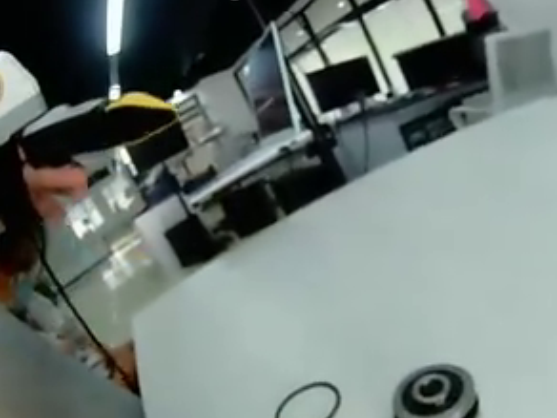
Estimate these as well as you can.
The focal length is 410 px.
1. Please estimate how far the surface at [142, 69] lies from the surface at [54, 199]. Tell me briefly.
I get 4.790 metres.
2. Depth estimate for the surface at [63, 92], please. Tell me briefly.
I'd say 3.983 metres.
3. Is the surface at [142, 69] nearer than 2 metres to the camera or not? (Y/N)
N
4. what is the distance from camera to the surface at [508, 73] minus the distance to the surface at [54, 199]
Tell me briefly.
1.167 metres behind.
